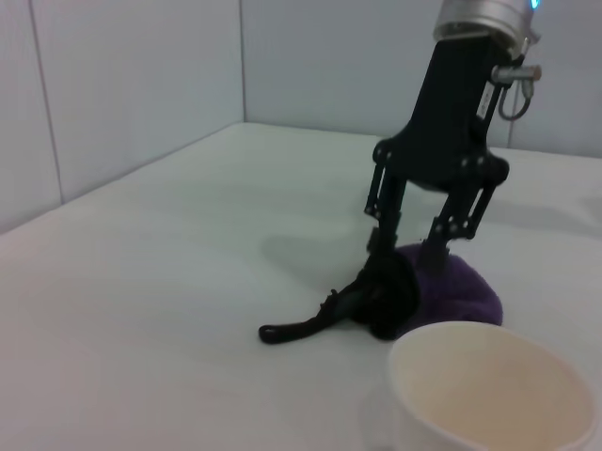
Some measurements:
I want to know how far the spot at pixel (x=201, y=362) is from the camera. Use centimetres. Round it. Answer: around 35 centimetres
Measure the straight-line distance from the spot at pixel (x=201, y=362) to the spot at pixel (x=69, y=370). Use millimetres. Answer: around 76 millimetres
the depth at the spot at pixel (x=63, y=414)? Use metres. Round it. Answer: around 0.30 metres
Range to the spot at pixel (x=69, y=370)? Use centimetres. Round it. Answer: around 34 centimetres
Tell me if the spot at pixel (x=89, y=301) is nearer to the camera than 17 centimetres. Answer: no
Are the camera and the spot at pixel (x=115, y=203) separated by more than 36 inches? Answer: no
